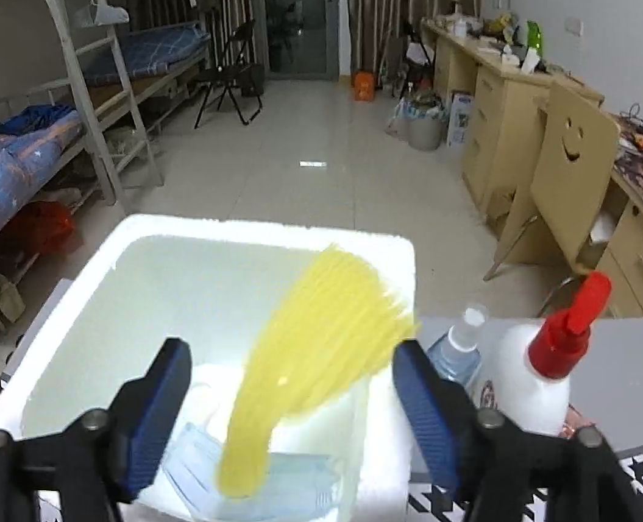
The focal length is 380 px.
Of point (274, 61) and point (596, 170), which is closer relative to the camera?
point (596, 170)

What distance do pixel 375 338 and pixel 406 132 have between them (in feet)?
7.91

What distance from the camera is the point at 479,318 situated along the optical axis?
0.21 m

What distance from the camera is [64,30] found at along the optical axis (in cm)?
103.5

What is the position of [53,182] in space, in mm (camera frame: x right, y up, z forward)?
(-1578, 458, 1762)

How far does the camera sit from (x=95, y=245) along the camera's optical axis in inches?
61.87

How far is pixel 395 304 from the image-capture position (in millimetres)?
152

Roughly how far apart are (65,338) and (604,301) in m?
0.24

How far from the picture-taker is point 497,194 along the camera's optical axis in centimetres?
163.9

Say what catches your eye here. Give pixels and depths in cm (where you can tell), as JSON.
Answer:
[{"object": "foam box", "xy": [266, 226], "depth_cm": 20.9}, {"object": "blue face masks", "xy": [193, 472]}]

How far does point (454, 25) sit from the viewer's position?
6.566 ft

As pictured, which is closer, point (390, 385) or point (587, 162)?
point (390, 385)

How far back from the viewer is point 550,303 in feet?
3.80

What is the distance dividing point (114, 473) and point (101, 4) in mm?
1971

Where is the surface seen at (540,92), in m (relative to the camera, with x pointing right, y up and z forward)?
(0.951, 0.698, 1.279)

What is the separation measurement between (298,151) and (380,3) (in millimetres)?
1785

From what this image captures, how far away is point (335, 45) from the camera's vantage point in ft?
10.33

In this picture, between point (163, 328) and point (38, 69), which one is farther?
point (38, 69)
